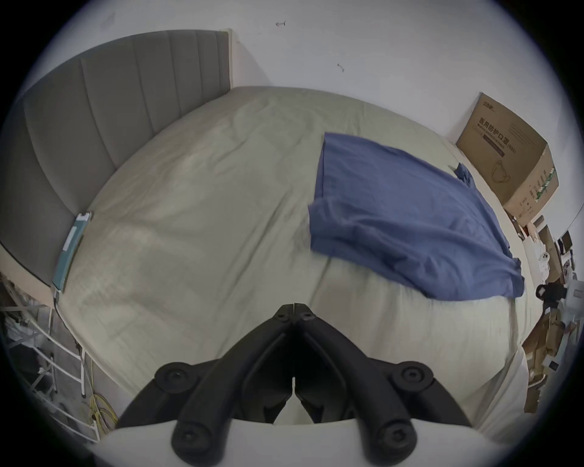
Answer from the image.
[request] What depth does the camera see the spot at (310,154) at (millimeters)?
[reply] 297 millimeters, roughly.
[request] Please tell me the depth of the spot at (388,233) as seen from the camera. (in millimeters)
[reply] I'd estimate 205 millimeters.
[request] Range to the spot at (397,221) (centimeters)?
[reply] Depth: 22 centimeters.
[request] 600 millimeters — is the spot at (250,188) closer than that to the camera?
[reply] Yes.
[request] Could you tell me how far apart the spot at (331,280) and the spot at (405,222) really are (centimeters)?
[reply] My estimate is 15 centimeters.
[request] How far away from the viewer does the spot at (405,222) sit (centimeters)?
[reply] 22 centimeters.
